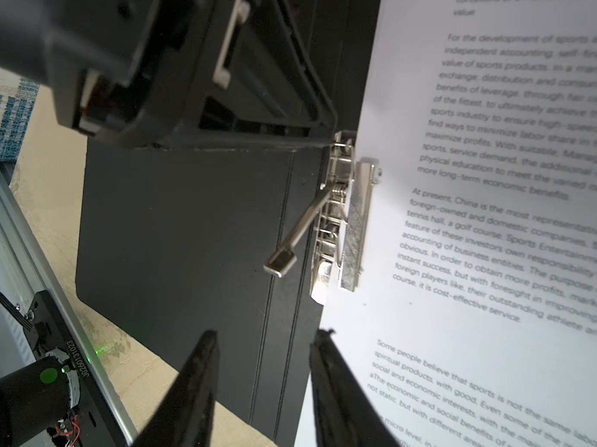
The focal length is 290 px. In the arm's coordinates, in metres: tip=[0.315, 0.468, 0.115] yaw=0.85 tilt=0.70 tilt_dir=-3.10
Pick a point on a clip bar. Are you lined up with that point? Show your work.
Clip bar: pixel (355, 225)
Where the gripper would land, going straight down: (339, 277)
Error right in the image ≈ 0.010 m
Error up in the image ≈ 0.030 m
Image right, in the arm's axes = (cos(yaw), sin(yaw)) = (cos(0.85), sin(0.85)) = (0.660, 0.751)
Image up, in the arm's axes = (-sin(yaw), cos(yaw)) = (-0.751, 0.660)
Move = error right × image right + error up × image up = 0.010 × (0.660, 0.751) + 0.030 × (-0.751, 0.660) = (-0.016, 0.027) m
Goal = tip + move = (0.315, 0.468) + (-0.016, 0.027) = (0.299, 0.495) m
Distance to move = √((-0.016)² + 0.027²) = 0.031 m
Lined up (within 0.02 m)? 0.031 ≥ 0.02, so no
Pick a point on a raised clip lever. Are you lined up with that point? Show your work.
Raised clip lever: pixel (298, 229)
Where the gripper would land, going straight down: (339, 277)
Error right in the image ≈ -0.008 m
Error up in the image ≈ 0.030 m
Image right, in the arm's axes = (cos(yaw), sin(yaw)) = (cos(0.85), sin(0.85)) = (0.660, 0.751)
Image up, in the arm's axes = (-sin(yaw), cos(yaw)) = (-0.751, 0.660)
Move = error right × image right + error up × image up = -0.008 × (0.660, 0.751) + 0.030 × (-0.751, 0.660) = (-0.028, 0.014) m
Goal = tip + move = (0.315, 0.468) + (-0.028, 0.014) = (0.287, 0.482) m
Distance to move = √((-0.028)² + 0.014²) = 0.031 m
Lined up (within 0.02 m)? 0.031 ≥ 0.02, so no
